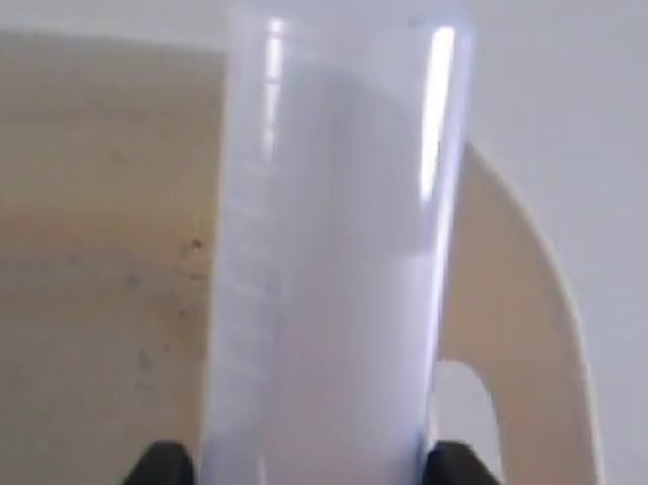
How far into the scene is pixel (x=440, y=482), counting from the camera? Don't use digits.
Ten centimetres.

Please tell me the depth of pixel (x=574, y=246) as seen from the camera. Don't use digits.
Thirty-two centimetres.

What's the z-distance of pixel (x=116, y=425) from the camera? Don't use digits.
Twenty-seven centimetres.

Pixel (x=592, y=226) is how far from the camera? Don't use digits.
Thirty-three centimetres.

